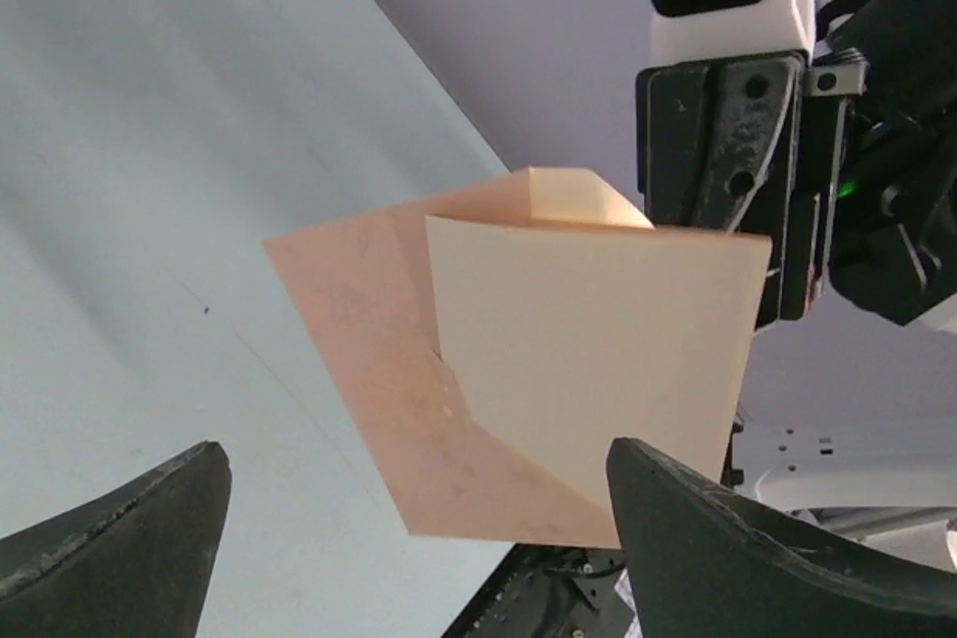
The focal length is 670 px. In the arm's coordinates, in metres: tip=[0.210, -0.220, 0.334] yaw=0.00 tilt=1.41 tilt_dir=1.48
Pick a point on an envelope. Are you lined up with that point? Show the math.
Envelope: pixel (530, 325)
Going straight down, the gripper lands at: (140, 636)
Error right in the image ~ 0.059 m
Error up in the image ~ 0.068 m
Image right, in the arm's axes = (cos(yaw), sin(yaw)) = (cos(0.00), sin(0.00)) = (1.000, 0.000)
Image up, in the arm's axes = (-sin(yaw), cos(yaw)) = (0.000, 1.000)
Move = error right * image right + error up * image up = 0.059 * (1.000, 0.000) + 0.068 * (0.000, 1.000) = (0.059, 0.068) m
Target = tip + move = (0.210, -0.220) + (0.059, 0.068) = (0.269, -0.152) m
Length of the move = sqrt(0.059**2 + 0.068**2) = 0.090 m
Lined up (within 0.02 m)? 0.090 >= 0.02, so no
